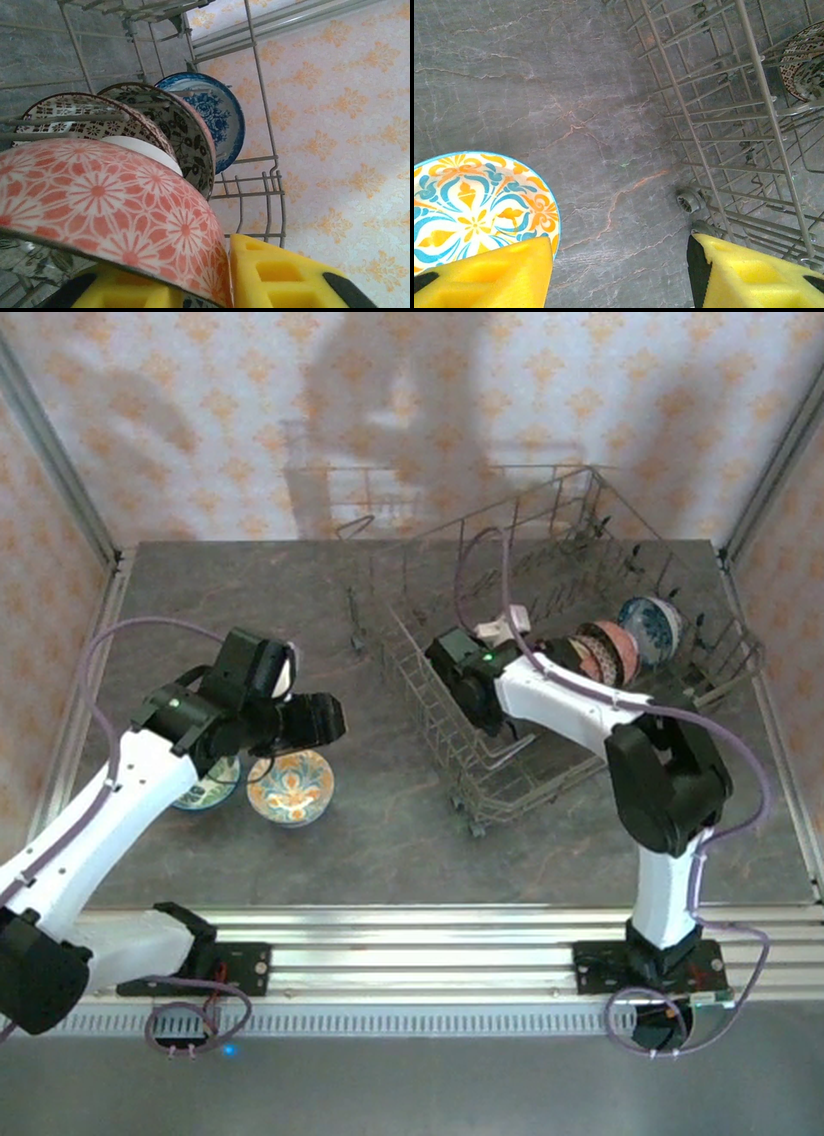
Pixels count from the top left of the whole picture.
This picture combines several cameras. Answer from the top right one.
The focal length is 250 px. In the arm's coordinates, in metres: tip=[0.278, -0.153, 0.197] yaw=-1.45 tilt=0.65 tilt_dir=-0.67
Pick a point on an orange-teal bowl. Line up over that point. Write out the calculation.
Orange-teal bowl: pixel (471, 205)
Going straight down, the gripper lands at: (550, 199)
Offset right in the image ≈ -0.057 m
Offset up in the image ≈ -0.006 m
Image right, in the arm's axes = (cos(yaw), sin(yaw)) = (cos(-1.45), sin(-1.45)) = (0.121, -0.993)
Image up, in the arm's axes = (-sin(yaw), cos(yaw)) = (0.993, 0.121)
Move = offset right * image right + offset up * image up = -0.057 * (0.121, -0.993) + (-0.006) * (0.993, 0.121) = (-0.013, 0.056) m
New position = tip + move = (0.278, -0.153) + (-0.013, 0.056) = (0.265, -0.097) m
Distance to move = sqrt((-0.013)^2 + 0.056^2) = 0.057 m
Lined up before the move (within 0.02 m)? 0.057 >= 0.02, so no
